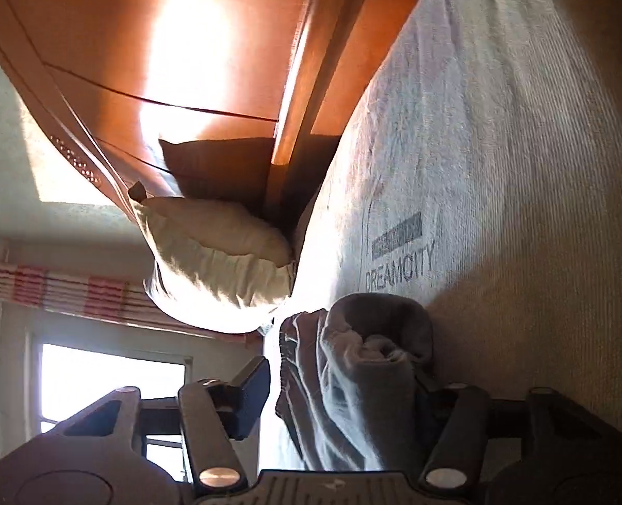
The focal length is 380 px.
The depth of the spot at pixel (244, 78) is 38cm.
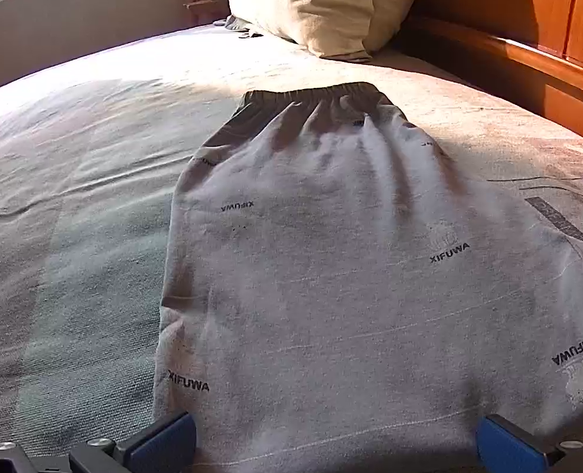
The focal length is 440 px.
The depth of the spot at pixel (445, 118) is 41cm.
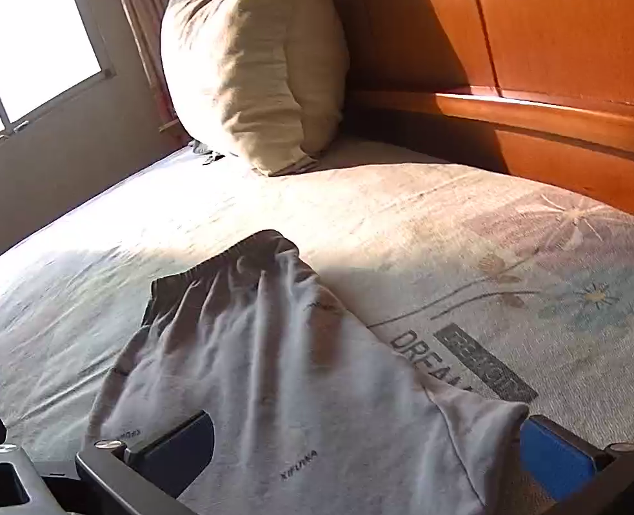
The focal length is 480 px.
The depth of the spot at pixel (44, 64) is 222cm.
